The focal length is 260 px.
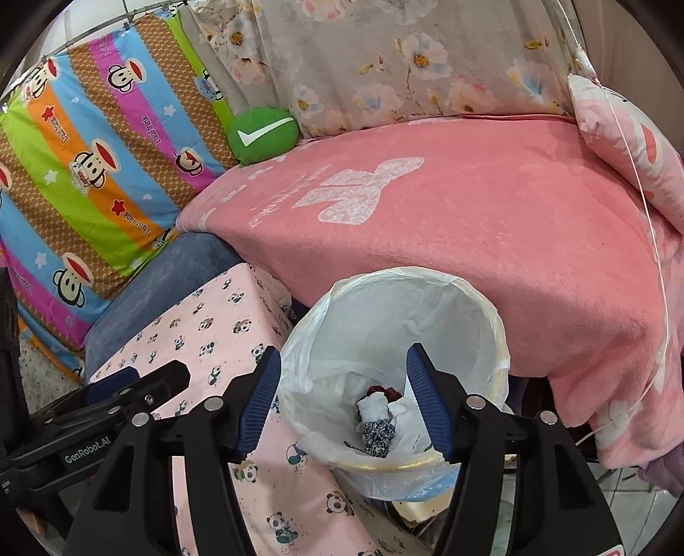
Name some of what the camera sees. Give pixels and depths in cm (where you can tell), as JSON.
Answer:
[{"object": "striped monkey-print quilt", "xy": [94, 158]}, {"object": "leopard-print scrunchie", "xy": [378, 432], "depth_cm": 35.8}, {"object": "white plastic bag", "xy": [453, 295], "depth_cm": 29.9}]

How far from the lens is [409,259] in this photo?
33.4 cm

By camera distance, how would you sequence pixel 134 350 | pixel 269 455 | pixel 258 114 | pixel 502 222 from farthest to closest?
pixel 258 114 > pixel 134 350 > pixel 502 222 > pixel 269 455

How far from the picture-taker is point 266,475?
21.2 centimetres

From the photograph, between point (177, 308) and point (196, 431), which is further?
point (177, 308)

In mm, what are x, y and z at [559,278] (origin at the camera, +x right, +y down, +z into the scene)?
(234, -11, 218)

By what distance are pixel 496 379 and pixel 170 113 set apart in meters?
1.35

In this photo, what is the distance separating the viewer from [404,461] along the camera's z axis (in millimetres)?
179

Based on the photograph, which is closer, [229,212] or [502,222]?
[502,222]

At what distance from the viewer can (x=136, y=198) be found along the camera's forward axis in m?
0.78

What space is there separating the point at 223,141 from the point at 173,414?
1216mm

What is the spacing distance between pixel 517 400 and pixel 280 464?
488mm

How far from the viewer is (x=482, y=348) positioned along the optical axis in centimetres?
25.3

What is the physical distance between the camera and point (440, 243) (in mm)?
314

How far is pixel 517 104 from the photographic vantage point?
512 mm

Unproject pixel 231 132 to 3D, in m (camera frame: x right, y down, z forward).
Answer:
(-0.545, -0.755, 1.048)

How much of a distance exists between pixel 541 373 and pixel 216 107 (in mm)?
1498

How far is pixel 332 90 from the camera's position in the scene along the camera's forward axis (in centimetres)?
83.1
